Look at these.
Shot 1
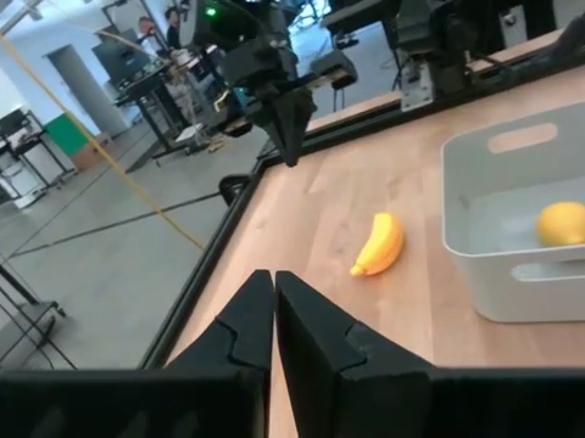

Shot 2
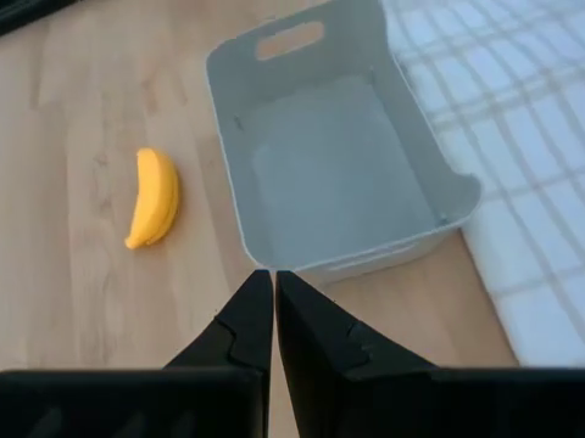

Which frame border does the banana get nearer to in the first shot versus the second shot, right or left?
Right.
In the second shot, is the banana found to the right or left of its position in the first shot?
Left.
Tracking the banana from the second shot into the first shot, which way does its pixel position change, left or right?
Right.
